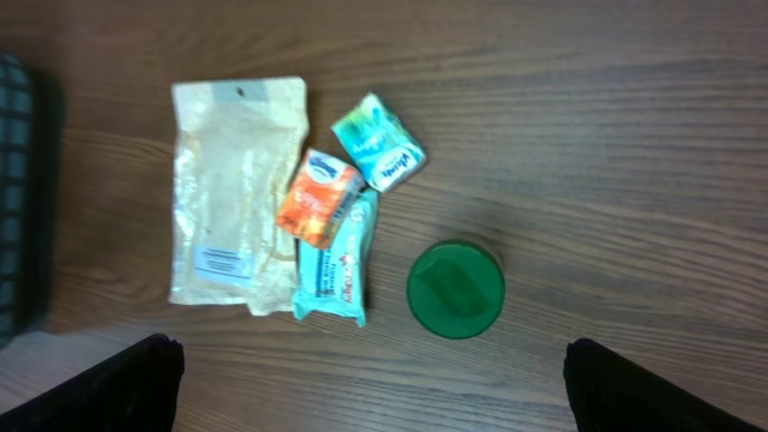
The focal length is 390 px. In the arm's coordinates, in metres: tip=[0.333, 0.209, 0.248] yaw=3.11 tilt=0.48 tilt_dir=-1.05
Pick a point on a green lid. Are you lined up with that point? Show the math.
Green lid: at (457, 275)
Going straight down, the gripper lands at: (449, 261)
Offset right in the image ~ 0.005 m
Offset up in the image ~ -0.009 m
Image right, in the arm's axes = (cos(yaw), sin(yaw)) = (cos(3.11), sin(3.11)) = (-1.000, 0.032)
Image up, in the arm's axes = (-sin(yaw), cos(yaw)) = (-0.032, -1.000)
Move = offset right * image right + offset up * image up = 0.005 * (-1.000, 0.032) + (-0.009) * (-0.032, -1.000) = (-0.005, 0.009) m
Target = tip + move = (0.333, 0.209) + (-0.005, 0.009) = (0.328, 0.218) m
Length of the move = sqrt((-0.005)**2 + 0.009**2) = 0.010 m
Lined up (within 0.02 m)? 0.010 < 0.02, so yes
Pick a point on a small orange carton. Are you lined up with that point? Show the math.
Small orange carton: at (329, 181)
Going straight down, the gripper lands at: (449, 261)
Offset right in the image ~ -0.106 m
Offset up in the image ~ 0.057 m
Image right, in the arm's axes = (cos(yaw), sin(yaw)) = (cos(3.11), sin(3.11)) = (-1.000, 0.032)
Image up, in the arm's axes = (-sin(yaw), cos(yaw)) = (-0.032, -1.000)
Move = offset right * image right + offset up * image up = -0.106 * (-1.000, 0.032) + 0.057 * (-0.032, -1.000) = (0.104, -0.060) m
Target = tip + move = (0.333, 0.209) + (0.104, -0.060) = (0.437, 0.149) m
Length of the move = sqrt(0.104**2 + (-0.060)**2) = 0.120 m
Lined up (within 0.02 m)? 0.120 >= 0.02, so no
